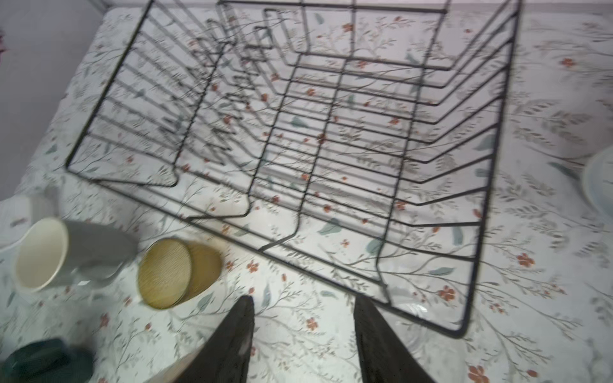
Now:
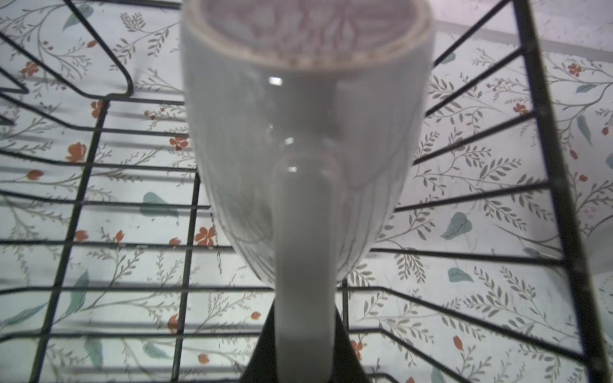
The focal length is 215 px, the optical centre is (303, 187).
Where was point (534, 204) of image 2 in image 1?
[567, 132]
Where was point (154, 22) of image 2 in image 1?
[300, 32]
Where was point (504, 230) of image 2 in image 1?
[531, 148]
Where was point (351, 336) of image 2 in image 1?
moved
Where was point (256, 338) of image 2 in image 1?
moved
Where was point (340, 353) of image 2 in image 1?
on the gripper
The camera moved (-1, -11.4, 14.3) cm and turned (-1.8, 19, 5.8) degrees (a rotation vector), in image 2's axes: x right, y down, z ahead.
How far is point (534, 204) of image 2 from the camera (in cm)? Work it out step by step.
Same point in image 1: (567, 132)
Lens distortion: small
Corrected for the turn = (567, 132) rotated by (1.8, -19, -5.8) degrees = (433, 123)
Parallax in x = 433 − 534 = -101 px
Pixels from centre = 433 − 303 = 130 px
Depth = (focal length × move right − pixels from centre × move ahead) ÷ parallax = (215 × (-1) − 130 × 14.3) ÷ (-101) = (-215 − 1859) ÷ (-101) = -2074 ÷ (-101) = 20.5 cm
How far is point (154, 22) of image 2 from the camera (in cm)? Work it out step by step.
Same point in image 1: (300, 32)
Lens distortion: small, but non-square pixels can throw off triangulation
Estimated depth ≈ 20.8 cm
